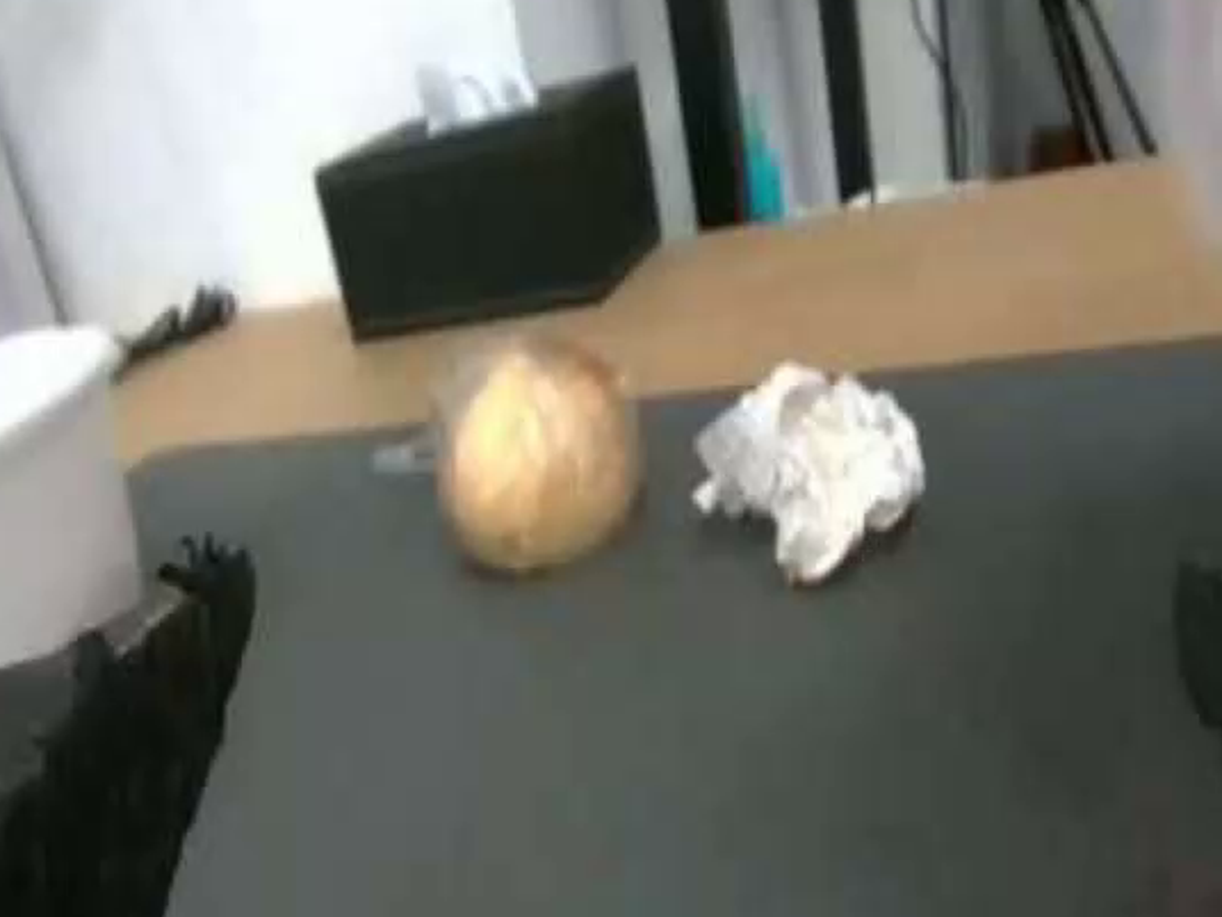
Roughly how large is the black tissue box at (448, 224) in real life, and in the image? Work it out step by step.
True size: about 22.5 cm
Endpoints: (335, 252), (651, 175)
Apparent size = sqrt((651 - 335)^2 + (252 - 175)^2) = 325 px
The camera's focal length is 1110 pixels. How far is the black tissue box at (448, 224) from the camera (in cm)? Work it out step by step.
Depth = focal length * true size / apparent size = 1110 * 22.5 / 325 = 76.8 cm
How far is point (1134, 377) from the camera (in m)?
0.439
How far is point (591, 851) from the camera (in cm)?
30.4
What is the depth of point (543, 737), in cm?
35.2
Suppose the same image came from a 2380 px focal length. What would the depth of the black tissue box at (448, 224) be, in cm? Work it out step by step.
Depth = focal length * true size / apparent size = 2380 * 22.5 / 325 = 164.8 cm
